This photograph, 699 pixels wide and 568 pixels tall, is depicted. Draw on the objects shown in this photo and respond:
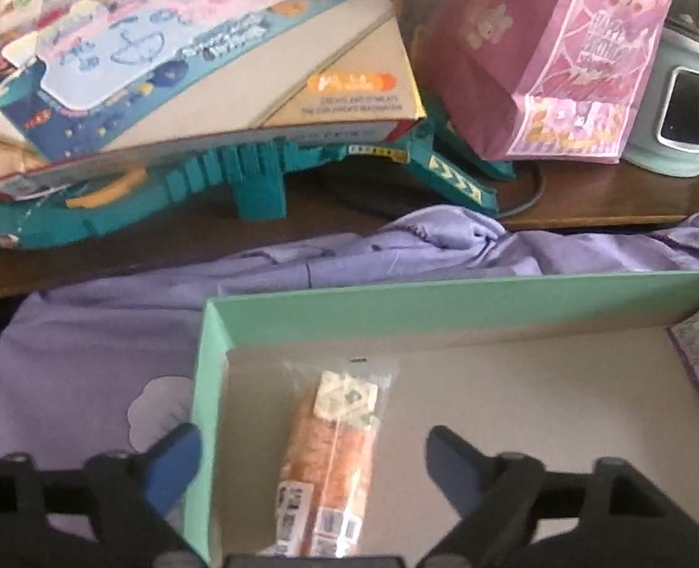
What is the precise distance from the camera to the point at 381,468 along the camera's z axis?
221 mm

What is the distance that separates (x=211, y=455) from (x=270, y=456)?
3.2 centimetres

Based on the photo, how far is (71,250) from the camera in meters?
0.33

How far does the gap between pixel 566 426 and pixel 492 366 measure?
0.192 feet

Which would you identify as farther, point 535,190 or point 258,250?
point 535,190

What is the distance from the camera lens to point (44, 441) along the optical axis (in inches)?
8.75

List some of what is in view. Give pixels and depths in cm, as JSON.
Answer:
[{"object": "teal toy track", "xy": [245, 177], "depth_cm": 31.7}, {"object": "orange snack pack", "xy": [332, 468], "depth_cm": 19.2}, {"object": "toy box", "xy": [196, 59], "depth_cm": 26.6}, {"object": "mint-green box", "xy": [431, 301], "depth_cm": 24.4}]

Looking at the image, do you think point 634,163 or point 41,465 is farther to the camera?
point 634,163

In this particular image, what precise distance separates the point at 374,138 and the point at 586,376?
0.718 ft

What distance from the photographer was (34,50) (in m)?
0.24

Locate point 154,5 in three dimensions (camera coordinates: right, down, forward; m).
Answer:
(-0.130, -0.200, 0.260)

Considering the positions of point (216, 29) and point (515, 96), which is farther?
point (515, 96)

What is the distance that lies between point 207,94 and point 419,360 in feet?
0.69

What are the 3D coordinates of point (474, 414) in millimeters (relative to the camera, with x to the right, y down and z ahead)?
(71, 71, 243)

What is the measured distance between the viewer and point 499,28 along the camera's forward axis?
1.013 ft

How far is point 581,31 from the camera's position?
27.4 cm

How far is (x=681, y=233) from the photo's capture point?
1.201 ft

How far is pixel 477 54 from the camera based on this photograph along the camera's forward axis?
33.9 centimetres
